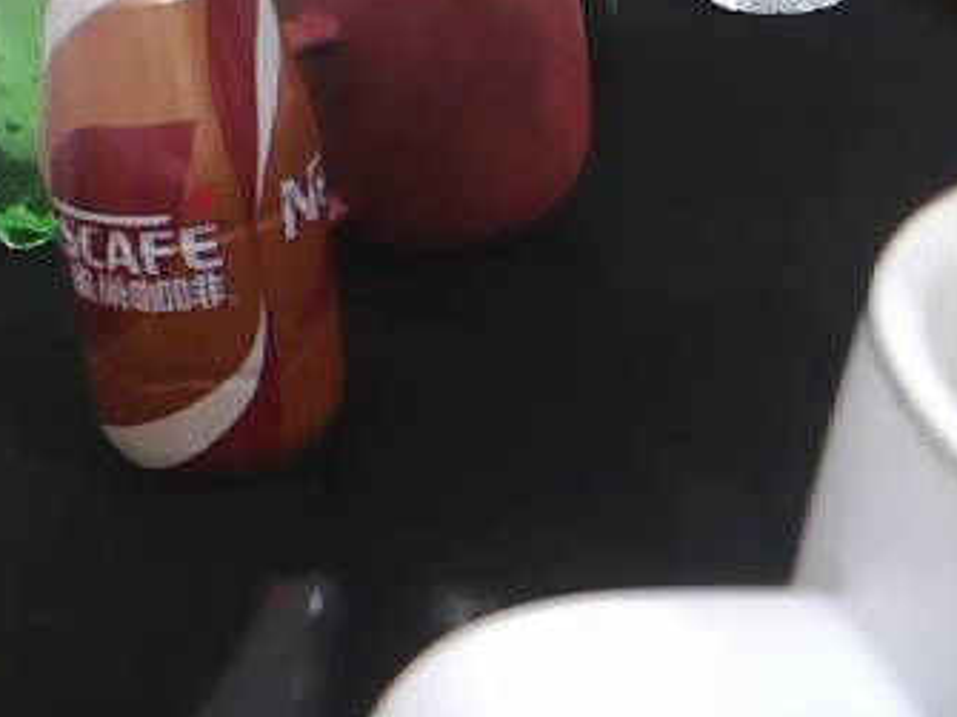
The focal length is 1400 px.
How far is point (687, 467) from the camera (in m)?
0.280
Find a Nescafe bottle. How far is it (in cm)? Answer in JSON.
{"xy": [181, 101], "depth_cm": 25.8}
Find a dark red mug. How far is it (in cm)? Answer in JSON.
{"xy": [435, 47], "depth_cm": 34.7}
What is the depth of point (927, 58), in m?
0.450
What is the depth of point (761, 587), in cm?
24.9
